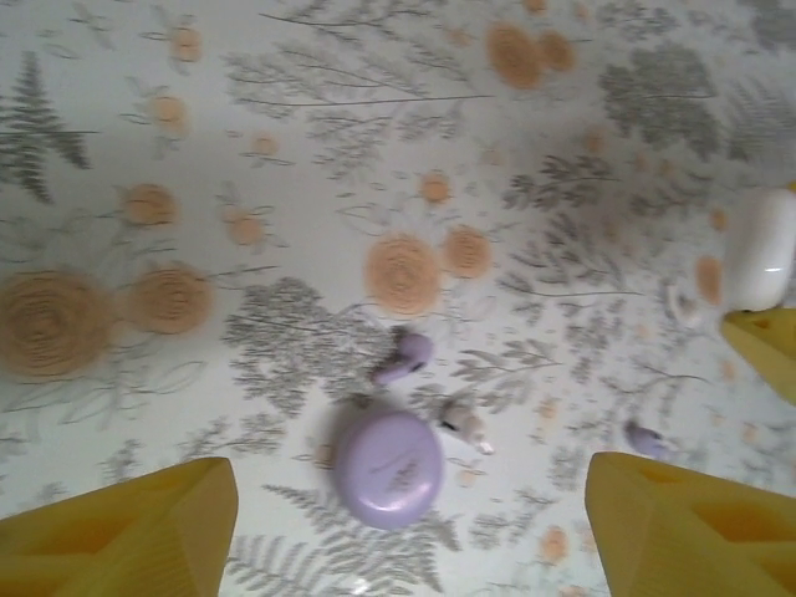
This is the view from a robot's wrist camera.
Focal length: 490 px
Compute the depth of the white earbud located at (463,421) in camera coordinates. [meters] 0.229
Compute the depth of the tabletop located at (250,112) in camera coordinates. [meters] 0.222
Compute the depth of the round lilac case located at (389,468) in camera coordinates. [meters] 0.199
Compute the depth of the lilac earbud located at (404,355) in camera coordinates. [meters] 0.228
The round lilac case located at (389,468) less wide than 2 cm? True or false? false
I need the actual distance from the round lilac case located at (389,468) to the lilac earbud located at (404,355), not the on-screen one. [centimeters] 5.3
